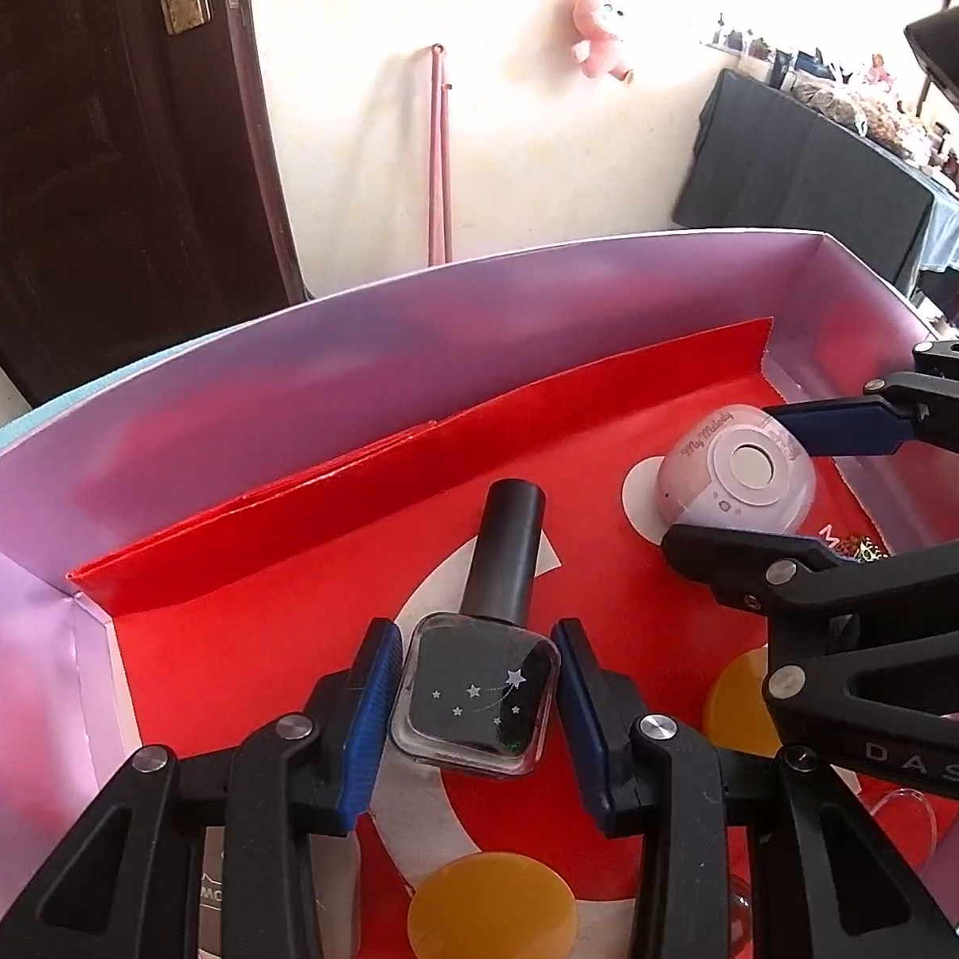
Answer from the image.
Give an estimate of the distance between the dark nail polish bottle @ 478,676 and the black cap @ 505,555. 3.2cm
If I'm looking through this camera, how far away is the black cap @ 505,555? 11.9cm
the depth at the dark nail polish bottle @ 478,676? 10.0cm
